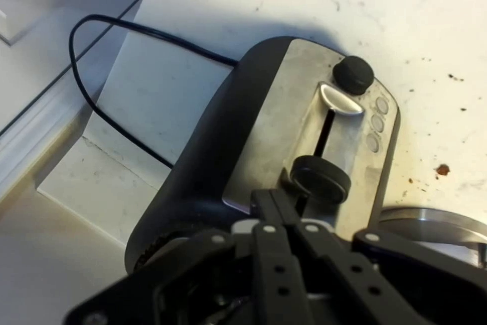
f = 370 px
How broad is the round knob located at (x=353, y=75)?
2.7 cm

What's the depth to the round knob located at (x=353, y=75)?
25.4 cm

